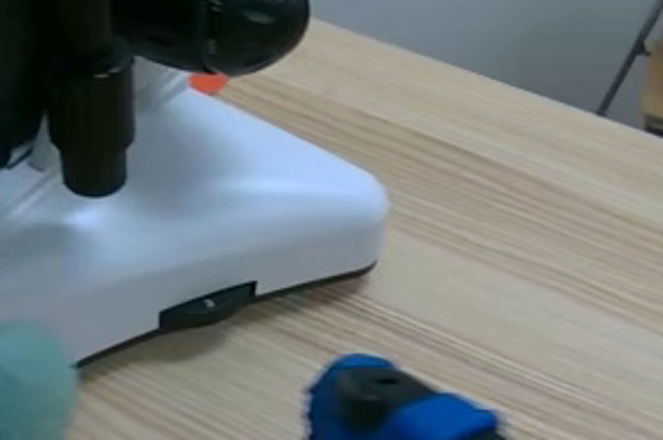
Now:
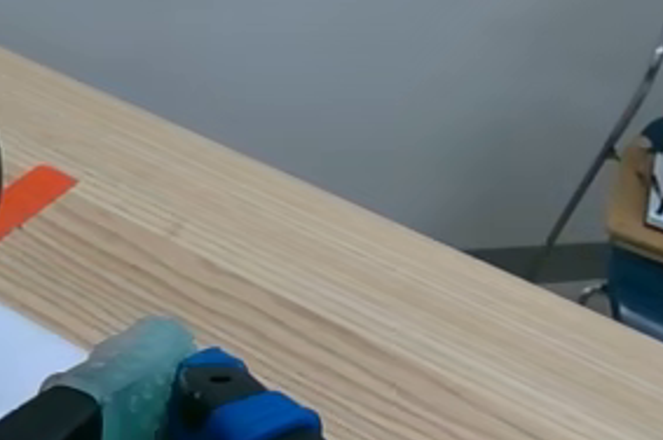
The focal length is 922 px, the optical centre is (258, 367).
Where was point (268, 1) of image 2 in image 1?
out of view
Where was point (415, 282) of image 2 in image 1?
[512, 117]
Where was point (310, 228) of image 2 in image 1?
[428, 84]
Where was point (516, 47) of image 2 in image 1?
out of view
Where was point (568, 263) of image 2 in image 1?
hidden
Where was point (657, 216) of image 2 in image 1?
out of view
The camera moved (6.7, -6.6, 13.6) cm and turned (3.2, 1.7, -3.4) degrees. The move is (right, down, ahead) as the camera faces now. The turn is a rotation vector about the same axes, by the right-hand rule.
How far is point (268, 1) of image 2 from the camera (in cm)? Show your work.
Match in image 1: out of view, so can't triangulate
Estimated depth ≈ 113.8 cm
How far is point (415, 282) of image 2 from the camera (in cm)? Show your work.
Match in image 1: (512, 117)
Lens distortion: small
Corrected for the turn = (512, 117) rotated by (-3.2, -1.7, 3.4) degrees = (492, 187)
Shift in y = 187 - 282 = -95 px
Pixels from centre = 187 - 367 = -180 px
Depth = (focal length * move down - pixels from centre * move ahead) / shift = (922 * (-6.6) - (-180) * 13.6) / (-95) = (-6085.2 - (-2448)) / (-95) = -3637.2 / (-95) = 38.3 cm
